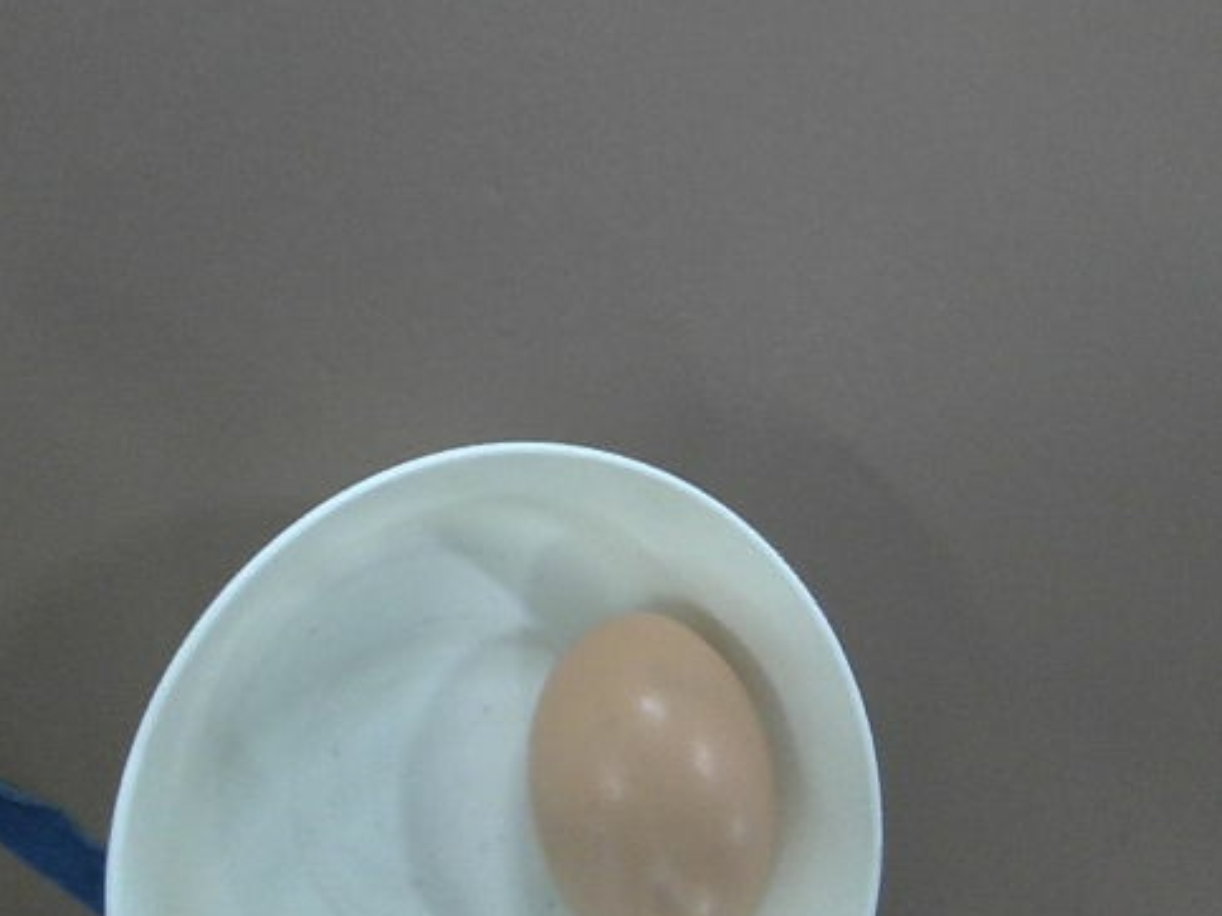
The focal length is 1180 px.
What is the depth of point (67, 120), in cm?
21.8
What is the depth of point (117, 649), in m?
0.209
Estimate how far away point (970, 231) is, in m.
0.275
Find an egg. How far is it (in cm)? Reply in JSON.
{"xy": [651, 760], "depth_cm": 19.9}
